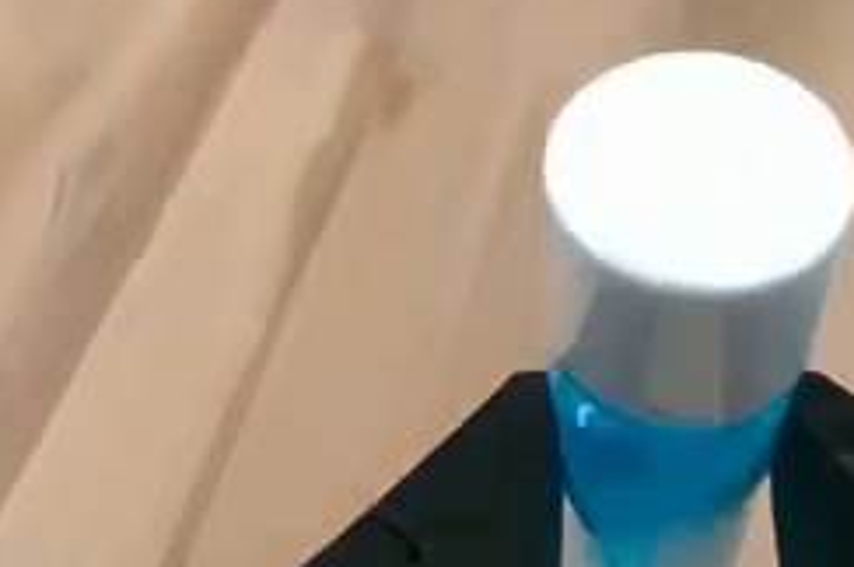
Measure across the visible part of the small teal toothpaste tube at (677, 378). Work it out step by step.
Real span ≈ 1.9 cm
Edge pixels: (551, 383), (799, 374)
Span in pixels = √((799 − 551)² + (383 − 374)²) = 248 px
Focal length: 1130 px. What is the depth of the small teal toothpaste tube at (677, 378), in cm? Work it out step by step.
Depth = focal length × real span / span in pixels = 1130 × 1.9 / 248 = 8.7 cm
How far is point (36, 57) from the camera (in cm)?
36.4
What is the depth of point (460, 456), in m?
0.083
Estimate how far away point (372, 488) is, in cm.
28.1
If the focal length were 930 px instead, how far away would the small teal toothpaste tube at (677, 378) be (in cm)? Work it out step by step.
Depth = focal length × real span / span in pixels = 930 × 1.9 / 248 = 7.1 cm
